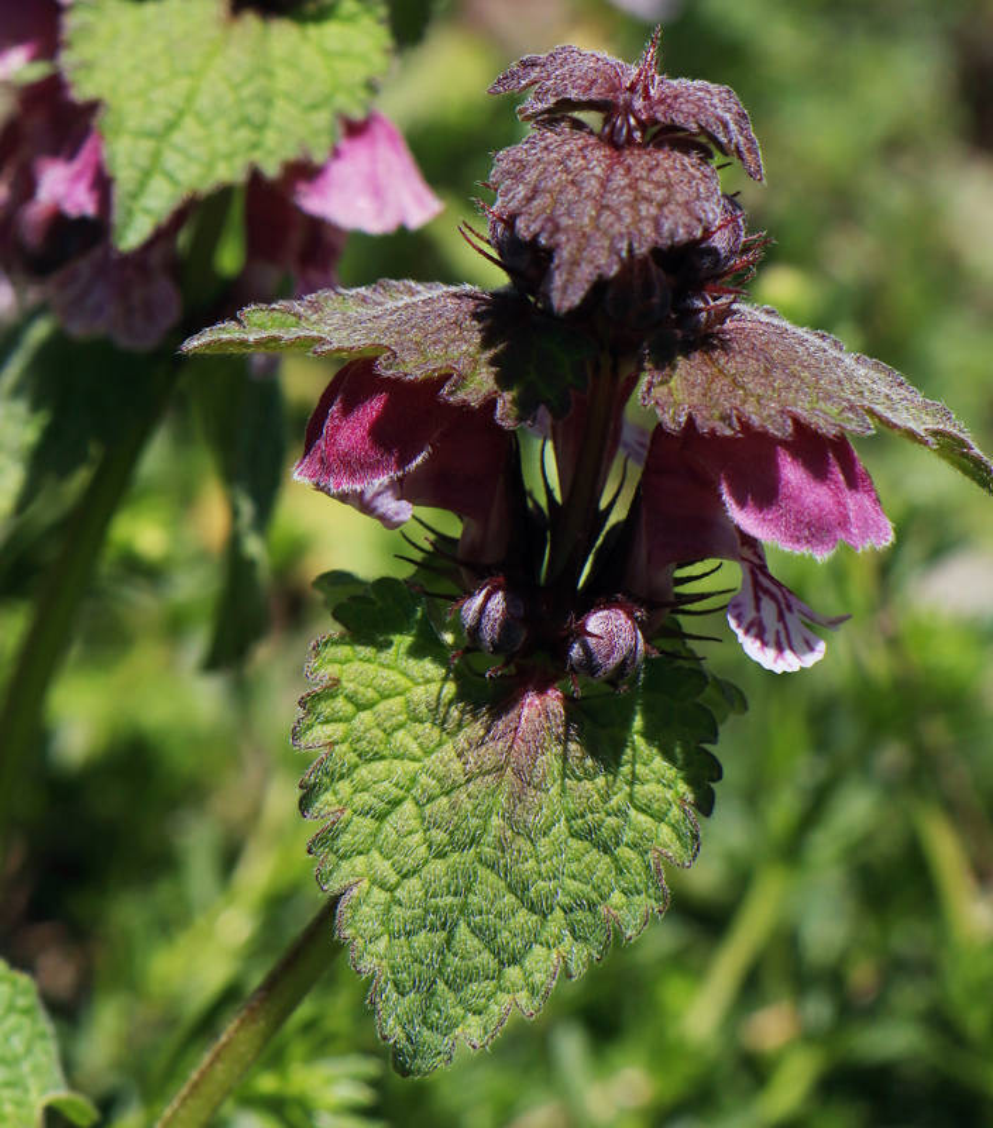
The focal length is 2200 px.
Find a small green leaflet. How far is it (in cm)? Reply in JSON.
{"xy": [488, 821], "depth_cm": 12.7}
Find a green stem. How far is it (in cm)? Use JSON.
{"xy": [583, 485], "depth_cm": 12.9}
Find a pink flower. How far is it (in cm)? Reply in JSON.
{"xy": [749, 513], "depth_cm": 12.2}
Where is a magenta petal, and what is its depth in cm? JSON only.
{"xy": [797, 491], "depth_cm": 12.2}
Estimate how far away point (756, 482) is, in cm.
12.3
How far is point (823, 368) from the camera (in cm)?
12.2
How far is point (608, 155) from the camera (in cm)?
11.9
